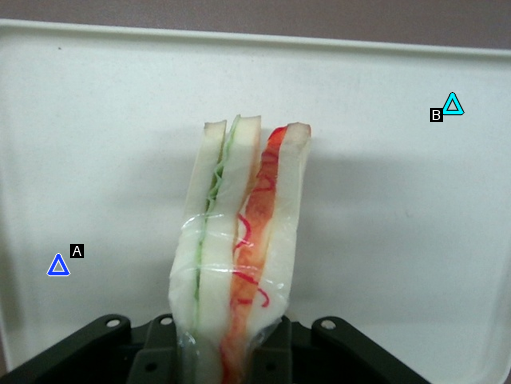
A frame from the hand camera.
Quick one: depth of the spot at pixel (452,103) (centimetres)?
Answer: 20.4 centimeters.
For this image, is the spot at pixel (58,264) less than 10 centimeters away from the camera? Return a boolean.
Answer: False
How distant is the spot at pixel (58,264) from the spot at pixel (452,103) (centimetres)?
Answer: 28.9 centimeters.
